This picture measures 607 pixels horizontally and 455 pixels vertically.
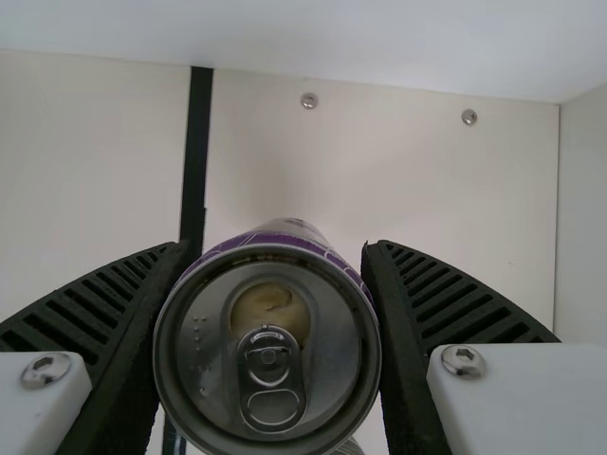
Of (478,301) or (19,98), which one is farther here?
(19,98)

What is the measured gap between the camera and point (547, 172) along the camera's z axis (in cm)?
32.6

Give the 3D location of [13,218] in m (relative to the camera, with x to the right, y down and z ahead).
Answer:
(-0.222, -0.006, 0.282)

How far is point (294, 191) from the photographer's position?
0.303 meters

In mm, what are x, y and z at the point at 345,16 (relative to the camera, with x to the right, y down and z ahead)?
(26, -129, 227)

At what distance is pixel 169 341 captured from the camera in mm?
87

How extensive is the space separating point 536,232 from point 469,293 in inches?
11.30

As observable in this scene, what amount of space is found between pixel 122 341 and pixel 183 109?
257 mm

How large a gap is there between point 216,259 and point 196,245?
21.5 centimetres

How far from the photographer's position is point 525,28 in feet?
0.751

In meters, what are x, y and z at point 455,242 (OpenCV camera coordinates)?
(0.128, 0.013, 0.314)

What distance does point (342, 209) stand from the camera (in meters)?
0.306

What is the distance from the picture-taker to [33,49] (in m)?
0.287

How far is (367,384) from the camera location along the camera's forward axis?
0.290 ft

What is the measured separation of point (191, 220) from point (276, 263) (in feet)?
0.725

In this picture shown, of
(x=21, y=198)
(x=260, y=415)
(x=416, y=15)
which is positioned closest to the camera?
(x=260, y=415)

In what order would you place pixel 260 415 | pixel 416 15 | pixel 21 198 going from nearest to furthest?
pixel 260 415
pixel 416 15
pixel 21 198

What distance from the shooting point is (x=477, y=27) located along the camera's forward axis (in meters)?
0.229

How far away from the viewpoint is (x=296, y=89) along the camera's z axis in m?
0.307

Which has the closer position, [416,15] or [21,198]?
[416,15]

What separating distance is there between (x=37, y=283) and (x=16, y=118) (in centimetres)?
12.9

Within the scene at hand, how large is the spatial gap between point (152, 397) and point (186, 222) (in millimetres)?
220
